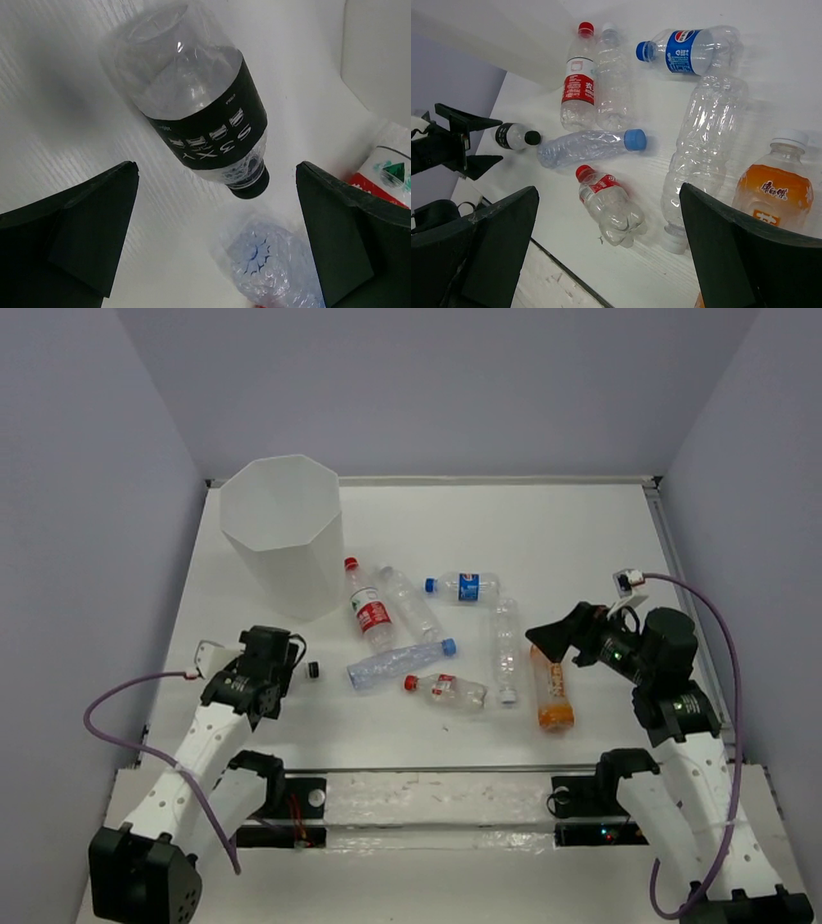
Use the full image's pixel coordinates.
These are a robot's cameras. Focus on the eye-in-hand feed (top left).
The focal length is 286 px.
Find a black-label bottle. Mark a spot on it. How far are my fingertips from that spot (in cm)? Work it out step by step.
Where the fingertips would meet: at (216, 168), depth ≈ 14.9 cm
Black-label bottle: at (193, 100), depth ≈ 13.5 cm
Forward = object depth - fingertip depth = 13.5 - 14.9 = -1.4 cm
Right of the fingertips ≈ -1.1 cm
Down from the fingertips ≈ -3.4 cm
Total distance = sqrt(forward^2 + right^2 + down^2) = sqrt((-1.4)^2 + (-1.1)^2 + (-3.4)^2) = 3.8 cm
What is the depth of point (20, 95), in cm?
14.9
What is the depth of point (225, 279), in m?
0.275
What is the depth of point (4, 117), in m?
0.150
